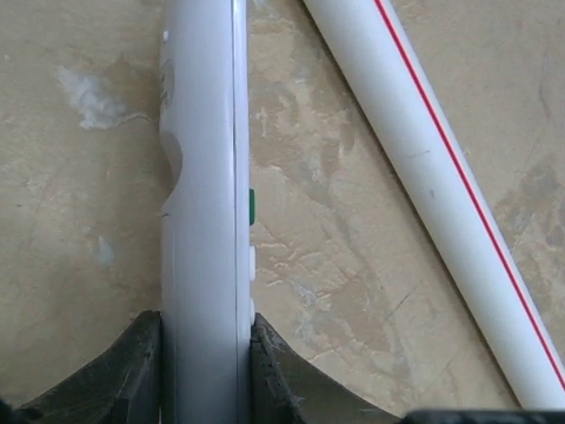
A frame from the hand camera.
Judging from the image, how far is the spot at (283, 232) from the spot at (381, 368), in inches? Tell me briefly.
Approximately 3 in.
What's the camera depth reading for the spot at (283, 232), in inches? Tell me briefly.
Around 8 in.
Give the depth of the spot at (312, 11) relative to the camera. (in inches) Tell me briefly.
It's 7 in away.
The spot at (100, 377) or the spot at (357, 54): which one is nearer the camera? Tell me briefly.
The spot at (100, 377), I think.
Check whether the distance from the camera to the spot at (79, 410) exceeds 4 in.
no
